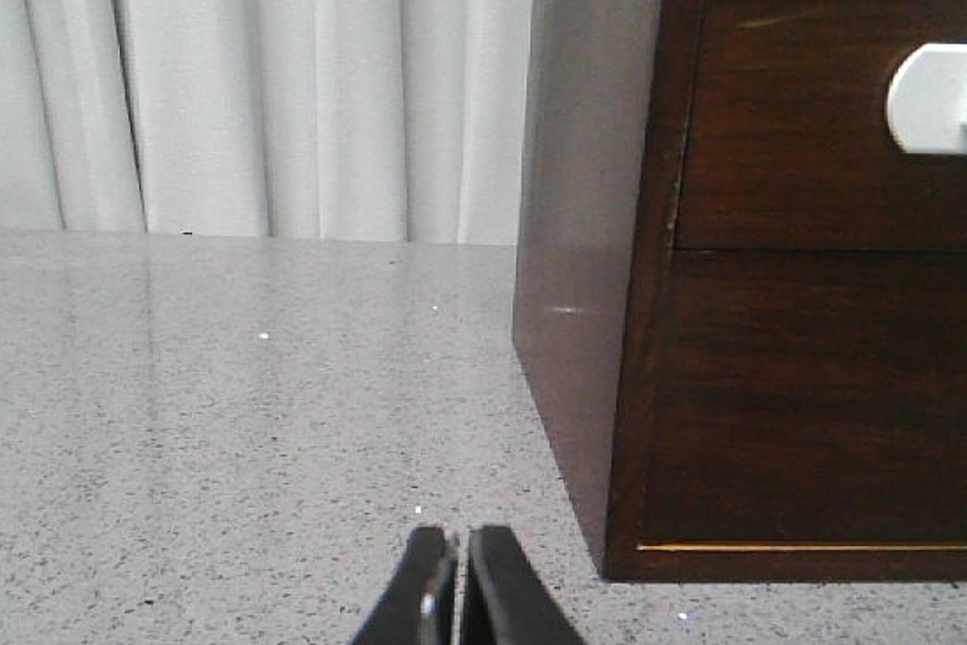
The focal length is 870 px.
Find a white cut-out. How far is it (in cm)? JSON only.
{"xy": [960, 99], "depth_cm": 24.5}
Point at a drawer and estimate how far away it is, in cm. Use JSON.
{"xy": [812, 150], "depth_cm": 25.1}
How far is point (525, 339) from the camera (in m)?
0.477
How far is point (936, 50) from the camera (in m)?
0.241
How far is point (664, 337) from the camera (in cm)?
26.7
